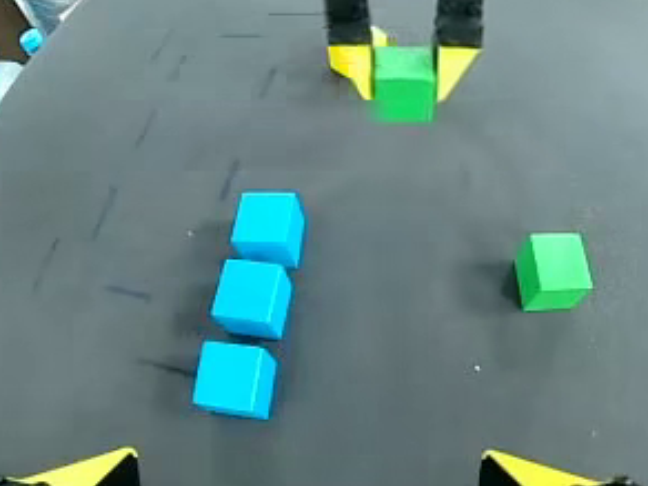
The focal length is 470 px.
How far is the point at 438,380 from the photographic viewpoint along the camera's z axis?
0.218 metres

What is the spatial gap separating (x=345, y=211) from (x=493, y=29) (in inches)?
8.48

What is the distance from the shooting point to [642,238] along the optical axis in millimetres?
240

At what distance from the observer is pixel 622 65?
0.312 meters

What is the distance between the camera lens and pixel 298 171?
28.7 centimetres

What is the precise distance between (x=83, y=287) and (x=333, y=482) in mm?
192

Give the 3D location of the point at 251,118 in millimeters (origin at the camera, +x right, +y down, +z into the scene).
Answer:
(-49, -87, 315)

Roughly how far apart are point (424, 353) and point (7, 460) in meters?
0.258

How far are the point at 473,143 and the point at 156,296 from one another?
0.216 metres

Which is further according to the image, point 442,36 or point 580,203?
point 580,203

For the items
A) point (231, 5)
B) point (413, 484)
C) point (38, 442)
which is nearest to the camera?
point (413, 484)

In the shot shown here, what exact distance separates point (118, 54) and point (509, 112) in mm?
339

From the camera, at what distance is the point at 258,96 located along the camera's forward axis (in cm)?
32.5

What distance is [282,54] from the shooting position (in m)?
0.345

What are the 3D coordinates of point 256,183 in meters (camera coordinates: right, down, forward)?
(-0.042, -0.038, 0.287)

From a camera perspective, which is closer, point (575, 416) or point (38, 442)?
point (575, 416)

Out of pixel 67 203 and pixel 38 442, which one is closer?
pixel 38 442

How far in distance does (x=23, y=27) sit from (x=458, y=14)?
1983 millimetres

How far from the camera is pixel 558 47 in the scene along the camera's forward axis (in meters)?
0.325

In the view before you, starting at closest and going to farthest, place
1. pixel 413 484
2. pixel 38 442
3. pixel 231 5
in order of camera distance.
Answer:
pixel 413 484, pixel 38 442, pixel 231 5

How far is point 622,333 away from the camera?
0.706 feet

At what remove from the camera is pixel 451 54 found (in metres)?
0.205

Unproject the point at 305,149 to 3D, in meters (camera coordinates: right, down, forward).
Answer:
(-0.012, -0.060, 0.295)
